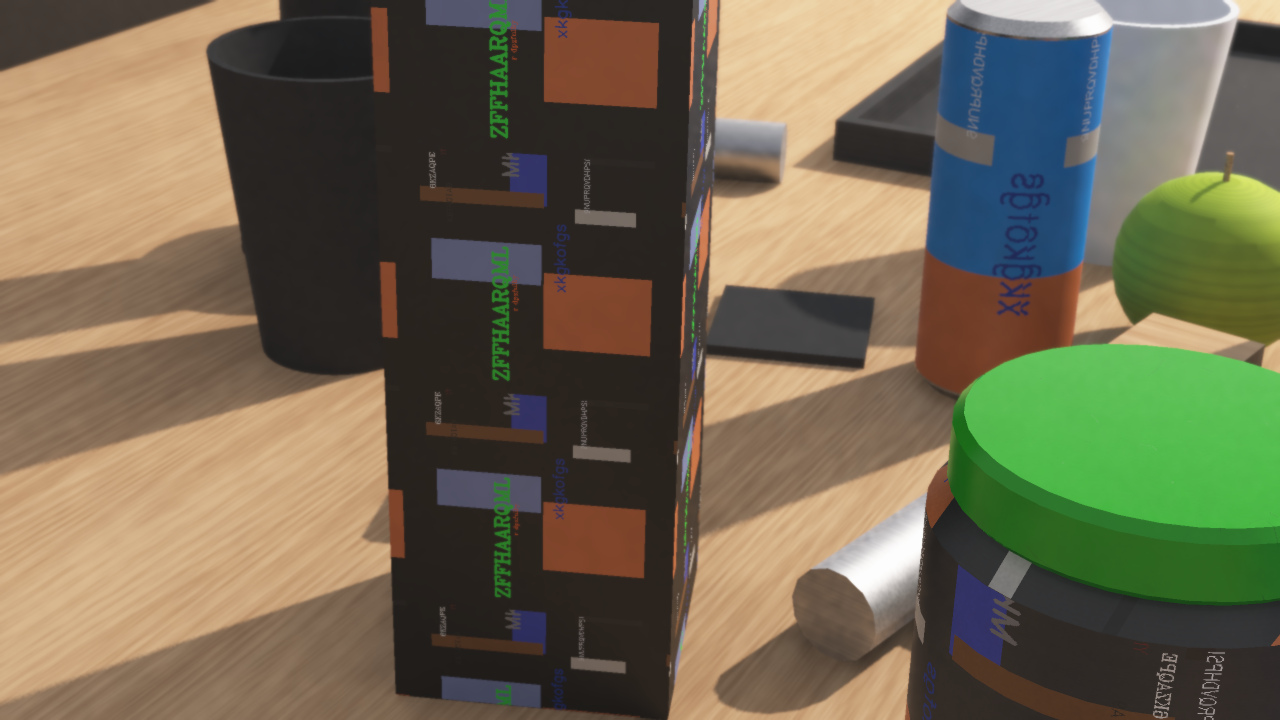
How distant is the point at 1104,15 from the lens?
617 millimetres

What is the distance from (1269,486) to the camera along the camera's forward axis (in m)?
0.335

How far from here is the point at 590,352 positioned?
450 mm

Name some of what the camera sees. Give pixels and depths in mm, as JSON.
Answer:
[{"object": "can", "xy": [1009, 183], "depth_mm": 622}]

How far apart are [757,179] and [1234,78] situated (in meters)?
0.316

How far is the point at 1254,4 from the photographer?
3.868 feet

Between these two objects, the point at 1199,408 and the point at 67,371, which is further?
the point at 67,371

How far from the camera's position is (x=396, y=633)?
19.24 inches

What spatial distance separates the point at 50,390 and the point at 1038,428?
1.333ft

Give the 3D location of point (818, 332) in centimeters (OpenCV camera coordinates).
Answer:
(6.5, -1.0, 70.4)

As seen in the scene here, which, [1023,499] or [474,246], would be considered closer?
[1023,499]

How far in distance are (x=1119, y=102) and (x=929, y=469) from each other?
0.207 meters

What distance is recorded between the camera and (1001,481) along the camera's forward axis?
338 millimetres

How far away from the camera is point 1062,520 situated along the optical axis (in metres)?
0.329

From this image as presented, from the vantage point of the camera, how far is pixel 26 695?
49.4 centimetres

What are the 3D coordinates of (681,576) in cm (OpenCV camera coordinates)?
(1.1, 5.6, 49.9)

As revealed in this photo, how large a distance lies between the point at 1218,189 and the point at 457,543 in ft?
1.096

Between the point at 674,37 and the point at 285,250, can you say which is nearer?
the point at 674,37
